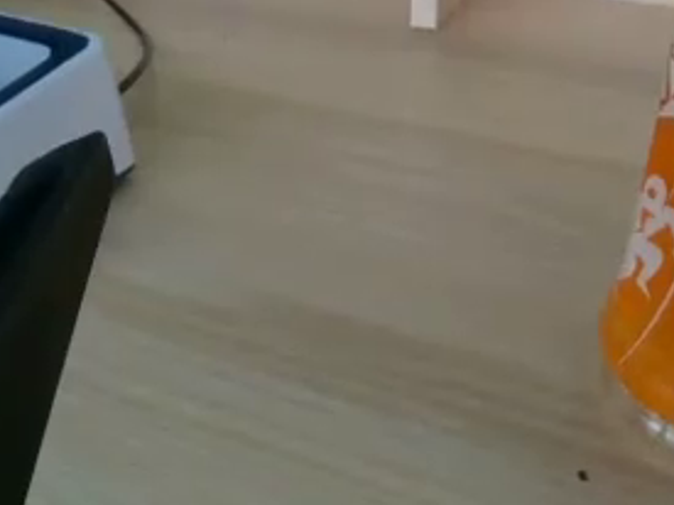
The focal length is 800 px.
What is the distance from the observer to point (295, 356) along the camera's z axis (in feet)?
0.932

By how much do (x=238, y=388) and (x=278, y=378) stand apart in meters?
0.013

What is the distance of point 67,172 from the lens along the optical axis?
109mm

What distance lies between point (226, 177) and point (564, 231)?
6.10 inches

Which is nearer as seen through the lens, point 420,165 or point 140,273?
point 140,273

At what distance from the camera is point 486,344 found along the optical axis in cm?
28.5

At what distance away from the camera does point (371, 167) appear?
14.87 inches

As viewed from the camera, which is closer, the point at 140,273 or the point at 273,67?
the point at 140,273

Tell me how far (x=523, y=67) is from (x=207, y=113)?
7.21 inches

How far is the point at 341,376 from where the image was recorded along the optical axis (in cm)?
27.6

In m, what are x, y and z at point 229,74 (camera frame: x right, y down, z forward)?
(-0.063, -0.104, 0.465)

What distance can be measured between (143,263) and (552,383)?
0.542 feet

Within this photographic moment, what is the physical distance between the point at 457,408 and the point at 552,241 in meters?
0.099

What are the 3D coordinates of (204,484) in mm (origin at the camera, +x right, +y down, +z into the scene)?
(-39, 68, 245)

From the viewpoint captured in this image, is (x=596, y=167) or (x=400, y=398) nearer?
(x=400, y=398)

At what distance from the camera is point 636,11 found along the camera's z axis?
1.697 ft

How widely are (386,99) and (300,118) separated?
5.0 cm

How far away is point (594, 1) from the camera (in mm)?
530

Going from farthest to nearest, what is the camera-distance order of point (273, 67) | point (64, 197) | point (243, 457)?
point (273, 67) → point (243, 457) → point (64, 197)

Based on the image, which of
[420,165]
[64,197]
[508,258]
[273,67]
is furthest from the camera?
[273,67]

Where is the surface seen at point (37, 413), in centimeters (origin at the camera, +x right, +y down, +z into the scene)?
(-3.5, 1.8, 9.6)

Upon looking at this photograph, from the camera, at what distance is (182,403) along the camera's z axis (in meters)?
0.269

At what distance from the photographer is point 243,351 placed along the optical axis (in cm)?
28.7
